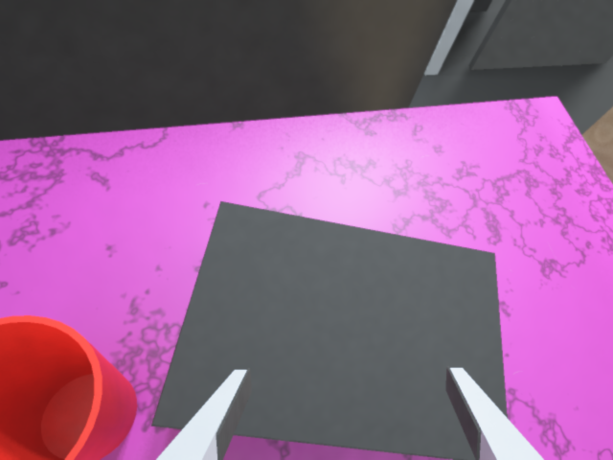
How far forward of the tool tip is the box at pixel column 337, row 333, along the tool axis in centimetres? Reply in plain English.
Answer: In the gripper's forward direction, the gap from the tips to the box measures 6 cm.
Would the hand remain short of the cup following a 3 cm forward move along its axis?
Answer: yes
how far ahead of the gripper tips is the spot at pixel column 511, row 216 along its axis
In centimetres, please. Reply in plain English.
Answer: Along the tool axis, the spot at pixel column 511, row 216 sits beyond the tool tip by 23 cm.
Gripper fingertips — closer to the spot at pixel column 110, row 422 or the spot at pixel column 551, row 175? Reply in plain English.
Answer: Of the spot at pixel column 110, row 422 and the spot at pixel column 551, row 175, the one closer to the gripper's fingertips is the spot at pixel column 110, row 422.
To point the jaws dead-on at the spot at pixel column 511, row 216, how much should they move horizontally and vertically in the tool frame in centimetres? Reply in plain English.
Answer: To aim the arm at the spot at pixel column 511, row 216, jog it 17 cm to the right and 4 cm up.
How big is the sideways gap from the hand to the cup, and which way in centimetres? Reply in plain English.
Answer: The side-to-side move that centers the gripper on the cup is 19 cm to the left.
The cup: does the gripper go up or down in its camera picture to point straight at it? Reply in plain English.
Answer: In this camera frame, the fingers aim at the cup once they move down.
